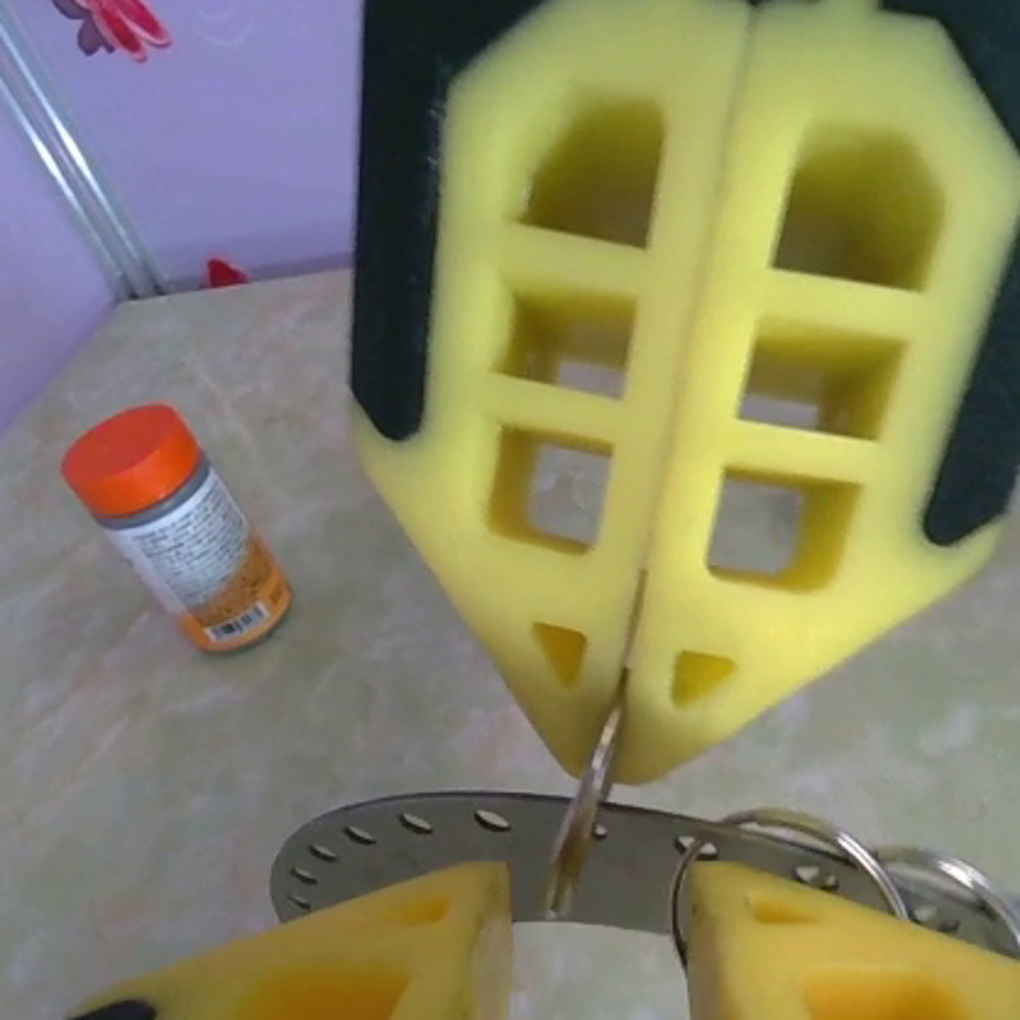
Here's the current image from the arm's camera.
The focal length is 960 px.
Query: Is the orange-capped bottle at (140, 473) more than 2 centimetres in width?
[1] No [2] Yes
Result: 2
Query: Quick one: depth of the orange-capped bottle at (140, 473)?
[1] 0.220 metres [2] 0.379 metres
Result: 2
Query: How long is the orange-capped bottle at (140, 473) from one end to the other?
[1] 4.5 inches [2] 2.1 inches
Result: 1
